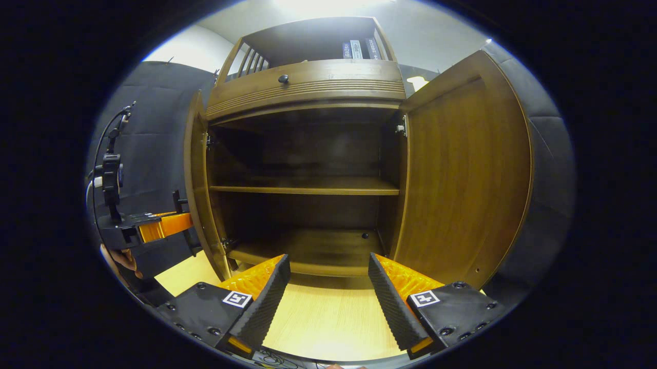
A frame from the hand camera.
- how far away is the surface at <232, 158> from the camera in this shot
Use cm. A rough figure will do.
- 50 centimeters
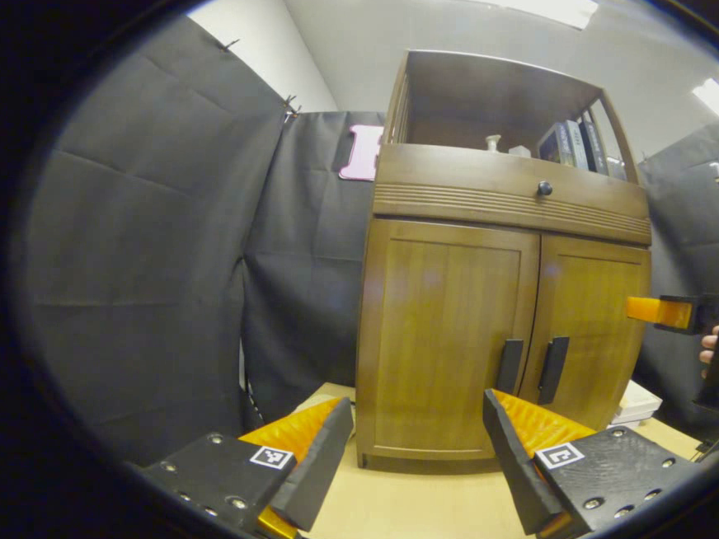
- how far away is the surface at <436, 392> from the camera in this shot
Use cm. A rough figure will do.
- 41 centimeters
